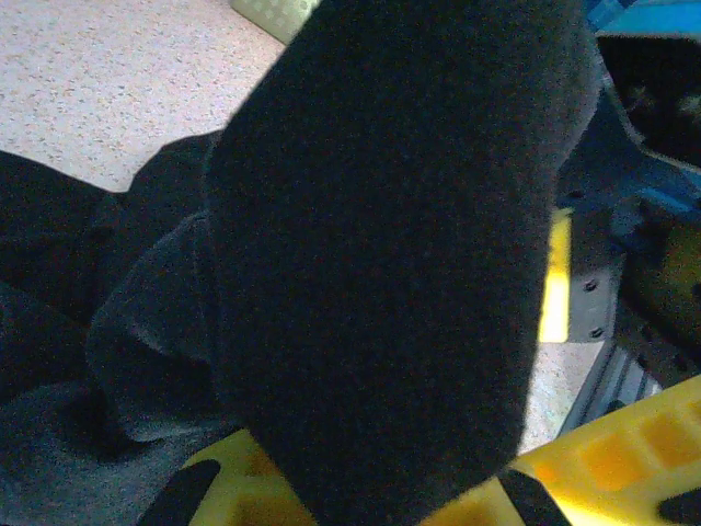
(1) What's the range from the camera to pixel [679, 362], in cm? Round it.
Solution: 14 centimeters
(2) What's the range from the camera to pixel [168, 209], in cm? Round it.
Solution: 26 centimeters
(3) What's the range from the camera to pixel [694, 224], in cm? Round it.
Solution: 12 centimeters
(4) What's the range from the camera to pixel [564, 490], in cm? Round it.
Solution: 9 centimeters
